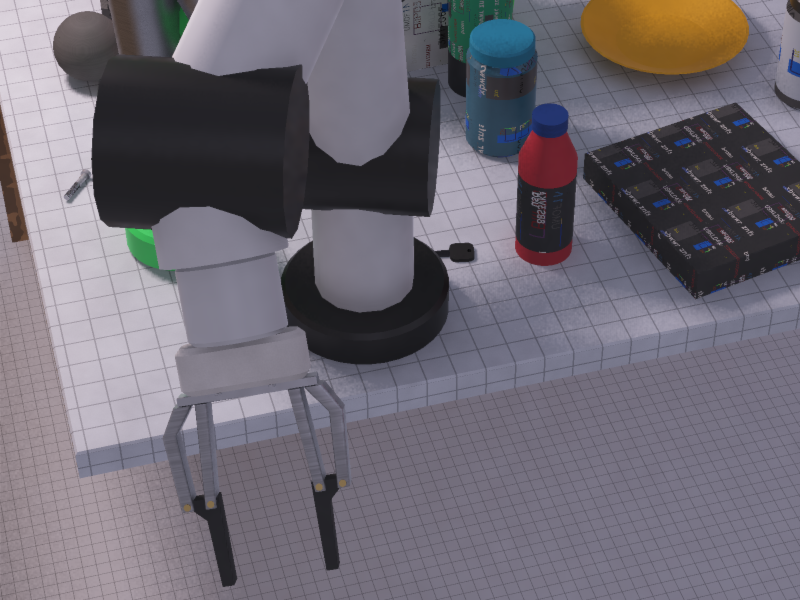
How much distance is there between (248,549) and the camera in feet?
7.63

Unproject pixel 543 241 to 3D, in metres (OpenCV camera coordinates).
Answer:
(0.122, -0.050, 1.658)

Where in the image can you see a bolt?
[78, 183]

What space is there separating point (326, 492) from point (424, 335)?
38.7 centimetres

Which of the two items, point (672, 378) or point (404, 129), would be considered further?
point (672, 378)

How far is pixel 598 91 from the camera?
186.1 centimetres

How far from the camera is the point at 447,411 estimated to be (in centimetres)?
249.1

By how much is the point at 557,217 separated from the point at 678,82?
29.9 centimetres

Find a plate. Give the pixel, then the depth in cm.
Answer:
(665,33), 192.3 cm

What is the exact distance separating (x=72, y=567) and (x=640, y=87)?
36.32 inches

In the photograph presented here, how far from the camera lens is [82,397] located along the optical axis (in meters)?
1.57

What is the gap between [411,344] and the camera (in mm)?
1585

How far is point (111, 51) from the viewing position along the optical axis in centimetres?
184.6

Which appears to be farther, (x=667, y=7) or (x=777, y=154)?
(x=667, y=7)

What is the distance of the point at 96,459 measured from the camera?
60.25 inches

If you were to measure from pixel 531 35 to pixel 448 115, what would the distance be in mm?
142

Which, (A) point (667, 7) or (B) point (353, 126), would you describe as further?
(A) point (667, 7)

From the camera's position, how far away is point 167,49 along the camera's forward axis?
1540 mm

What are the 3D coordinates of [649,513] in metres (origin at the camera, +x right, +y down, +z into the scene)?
(0.303, 0.259, 2.361)
